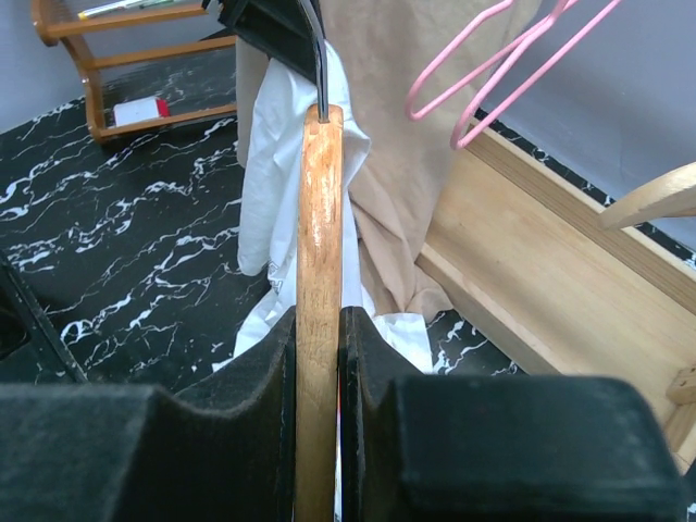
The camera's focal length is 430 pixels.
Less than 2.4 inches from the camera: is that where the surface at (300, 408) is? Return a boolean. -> False
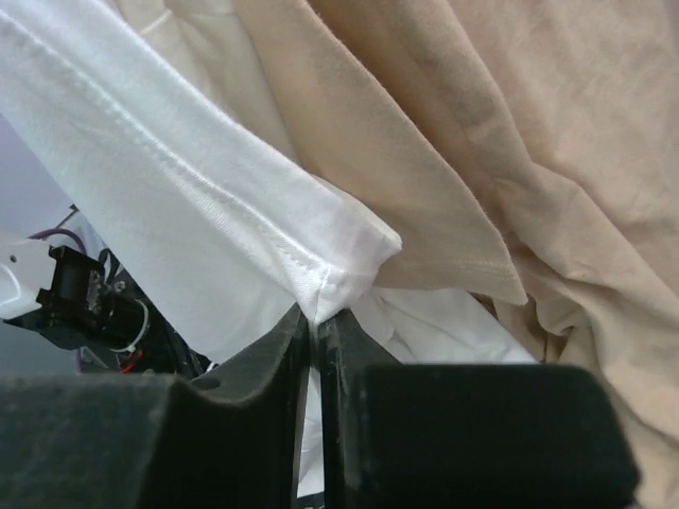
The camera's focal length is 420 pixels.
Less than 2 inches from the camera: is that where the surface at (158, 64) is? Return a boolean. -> False
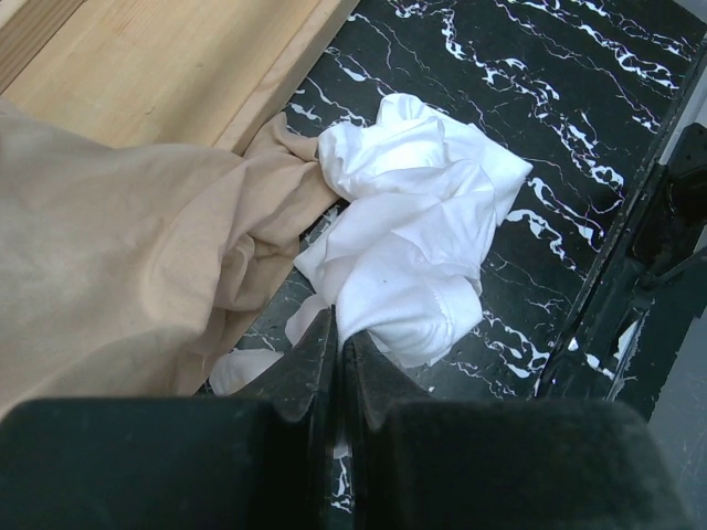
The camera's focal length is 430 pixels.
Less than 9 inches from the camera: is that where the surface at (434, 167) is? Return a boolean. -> False
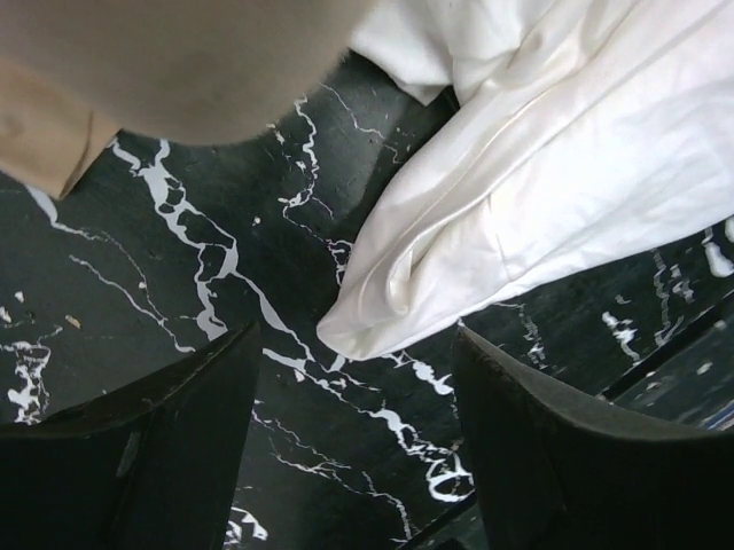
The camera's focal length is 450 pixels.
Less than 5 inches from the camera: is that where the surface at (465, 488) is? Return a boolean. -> False
